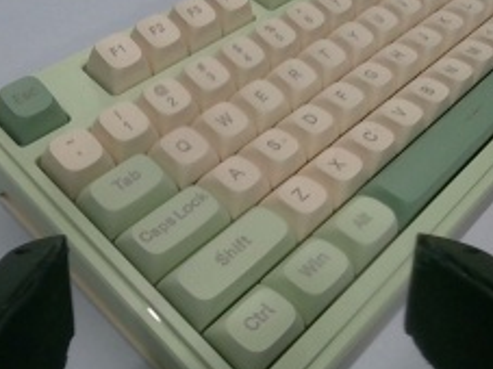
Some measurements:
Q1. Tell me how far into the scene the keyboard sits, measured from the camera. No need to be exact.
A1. 6 inches

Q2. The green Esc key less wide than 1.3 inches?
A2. yes

